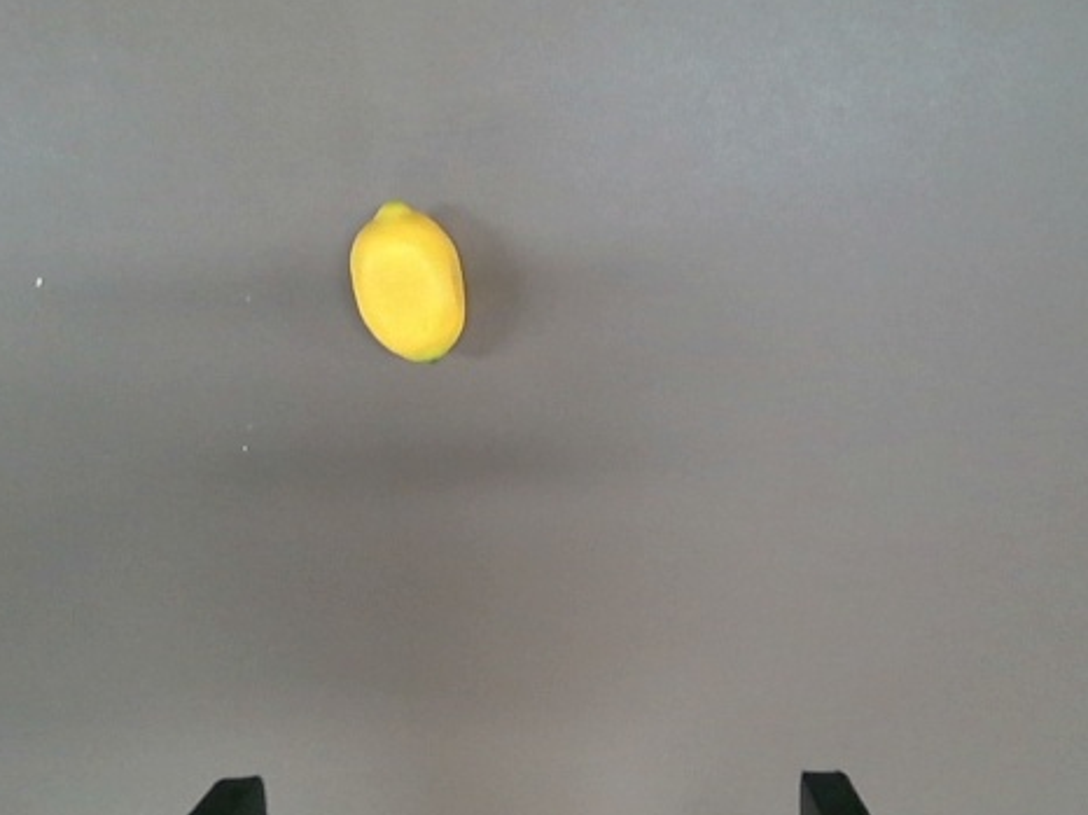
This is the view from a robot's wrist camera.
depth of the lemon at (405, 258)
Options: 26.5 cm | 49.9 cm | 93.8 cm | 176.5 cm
49.9 cm
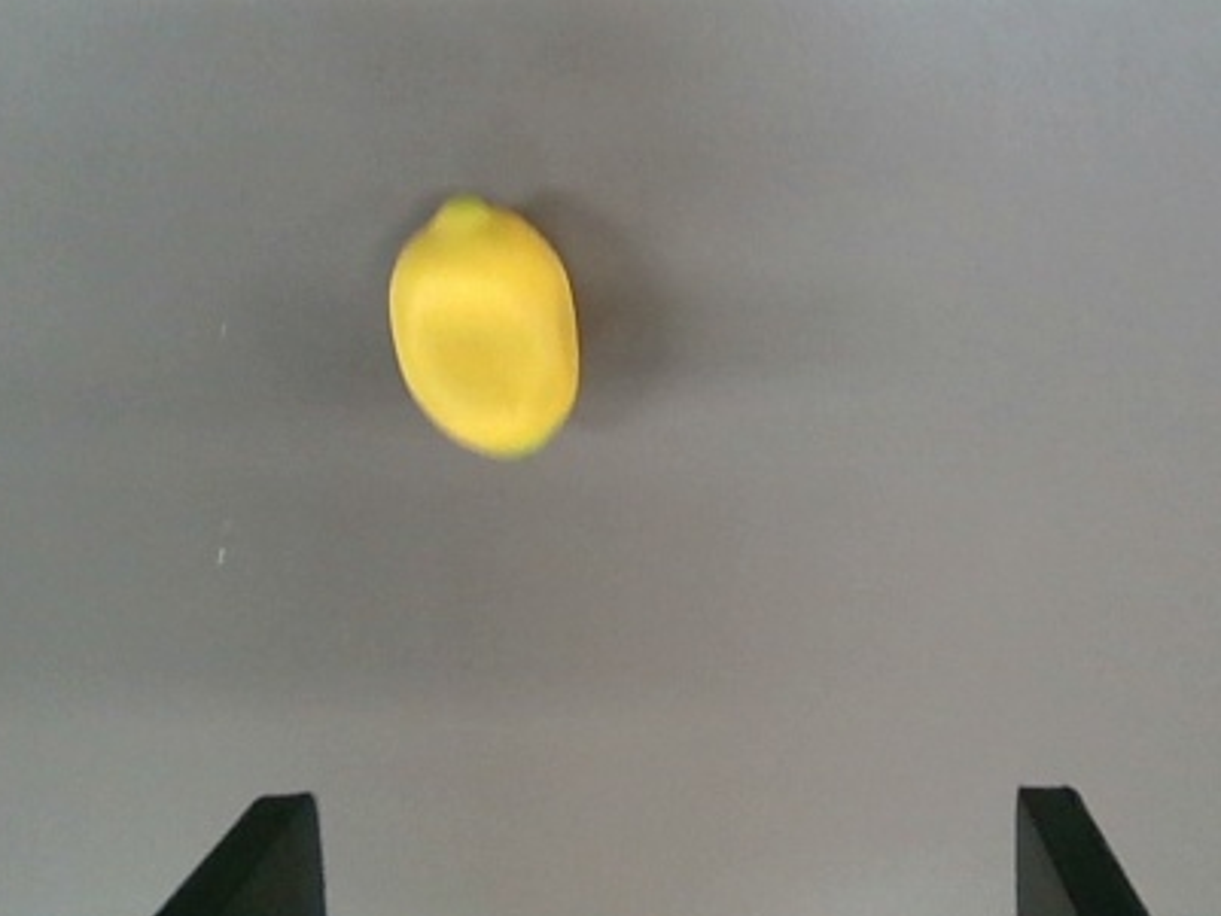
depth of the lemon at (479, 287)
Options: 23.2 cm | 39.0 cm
39.0 cm
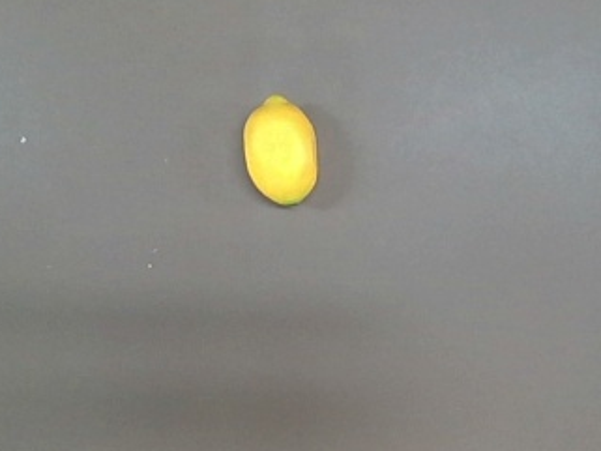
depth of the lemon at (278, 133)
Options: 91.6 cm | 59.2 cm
59.2 cm
